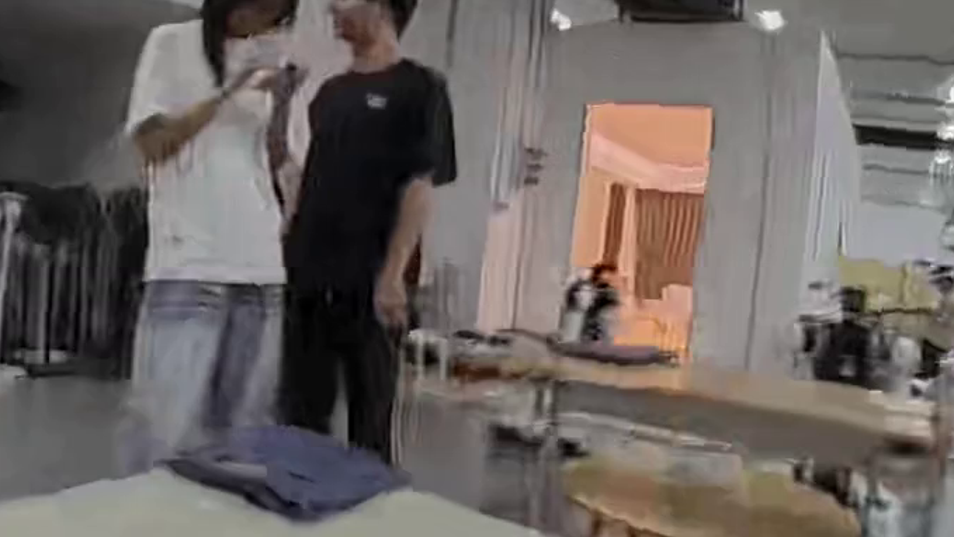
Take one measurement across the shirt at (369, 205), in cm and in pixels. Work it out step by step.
Physical span ≈ 64.4 cm
Opposite edges: (353, 293), (398, 62)
Span in pixels = √((398 - 353)² + (293 - 62)²) = 235 px
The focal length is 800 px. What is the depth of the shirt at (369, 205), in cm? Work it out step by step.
Distance from the camera = focal length × physical span / span in pixels = 800 × 64.4 / 235 = 219.2 cm
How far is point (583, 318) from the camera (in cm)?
371.9
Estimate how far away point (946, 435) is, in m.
1.228
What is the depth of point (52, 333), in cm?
491.1
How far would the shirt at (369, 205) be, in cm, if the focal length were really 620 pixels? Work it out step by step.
Distance from the camera = focal length × physical span / span in pixels = 620 × 64.4 / 235 = 169.9 cm
